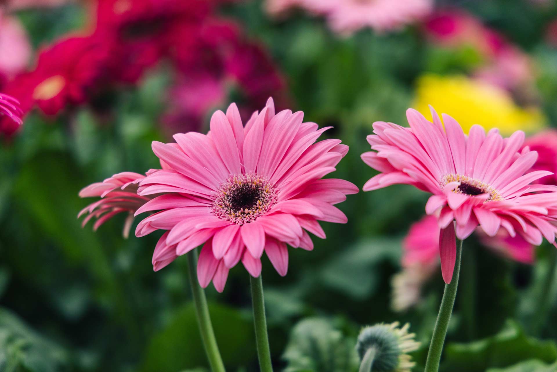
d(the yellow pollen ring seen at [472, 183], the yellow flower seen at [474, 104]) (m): 0.295
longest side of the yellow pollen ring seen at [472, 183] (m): 0.025
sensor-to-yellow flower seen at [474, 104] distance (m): 0.567
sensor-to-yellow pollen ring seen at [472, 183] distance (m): 0.288
